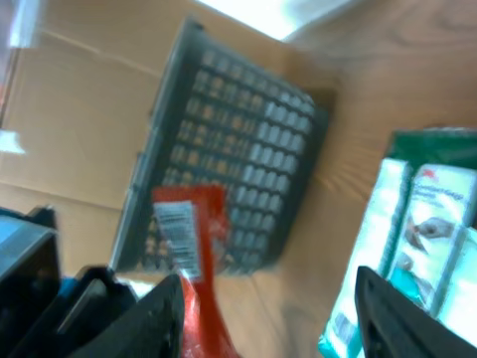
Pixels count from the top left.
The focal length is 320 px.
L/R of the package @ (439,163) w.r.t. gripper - right
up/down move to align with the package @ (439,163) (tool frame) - 5.0 centimeters down
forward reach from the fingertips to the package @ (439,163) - 23.0 centimeters
